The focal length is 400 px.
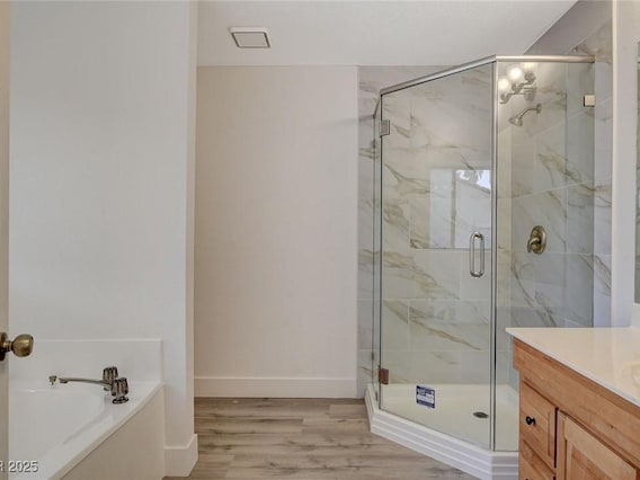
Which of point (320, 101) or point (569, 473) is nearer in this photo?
point (569, 473)

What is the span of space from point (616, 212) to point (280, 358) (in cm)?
225

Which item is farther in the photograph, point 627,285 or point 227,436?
point 227,436

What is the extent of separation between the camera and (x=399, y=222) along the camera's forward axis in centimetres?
274

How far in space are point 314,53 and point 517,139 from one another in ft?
4.69

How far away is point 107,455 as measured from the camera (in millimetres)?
1513

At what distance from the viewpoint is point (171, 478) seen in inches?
79.1

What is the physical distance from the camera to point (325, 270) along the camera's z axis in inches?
115

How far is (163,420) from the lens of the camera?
6.62 ft

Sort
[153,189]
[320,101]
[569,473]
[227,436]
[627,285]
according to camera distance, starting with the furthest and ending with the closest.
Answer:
[320,101] > [227,436] > [153,189] > [627,285] > [569,473]

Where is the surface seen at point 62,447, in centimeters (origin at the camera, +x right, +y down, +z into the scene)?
(-87, 70, 138)

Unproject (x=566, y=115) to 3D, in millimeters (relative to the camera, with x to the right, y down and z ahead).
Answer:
(1322, -668, 2100)

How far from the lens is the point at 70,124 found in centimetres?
203

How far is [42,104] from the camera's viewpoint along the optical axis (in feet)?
6.67

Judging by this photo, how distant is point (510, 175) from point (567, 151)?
311 mm

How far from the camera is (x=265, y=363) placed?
295cm

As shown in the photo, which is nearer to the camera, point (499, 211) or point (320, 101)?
point (499, 211)

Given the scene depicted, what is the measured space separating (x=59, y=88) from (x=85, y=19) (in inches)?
14.4

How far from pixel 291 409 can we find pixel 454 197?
1797 mm

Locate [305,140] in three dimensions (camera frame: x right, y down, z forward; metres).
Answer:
(-0.10, -0.72, 2.91)

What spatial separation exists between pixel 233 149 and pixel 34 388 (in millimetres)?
1840

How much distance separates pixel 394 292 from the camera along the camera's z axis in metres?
2.78

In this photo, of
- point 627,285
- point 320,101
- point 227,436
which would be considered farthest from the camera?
point 320,101
